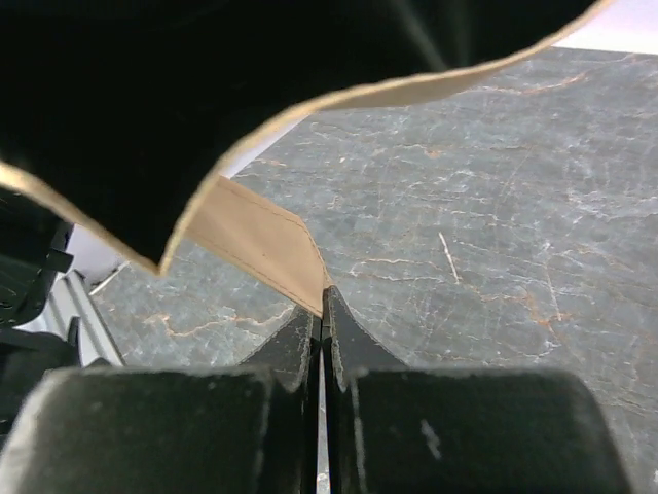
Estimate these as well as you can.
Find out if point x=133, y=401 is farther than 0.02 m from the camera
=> yes
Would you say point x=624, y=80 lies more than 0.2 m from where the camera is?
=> yes
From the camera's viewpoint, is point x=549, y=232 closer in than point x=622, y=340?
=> no
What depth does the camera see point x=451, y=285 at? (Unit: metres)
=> 0.380 m
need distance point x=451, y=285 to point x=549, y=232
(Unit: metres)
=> 0.107 m
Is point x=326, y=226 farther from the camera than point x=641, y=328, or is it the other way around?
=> point x=326, y=226
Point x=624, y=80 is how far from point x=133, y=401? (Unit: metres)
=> 0.623 m
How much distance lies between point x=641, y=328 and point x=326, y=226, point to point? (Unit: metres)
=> 0.315 m
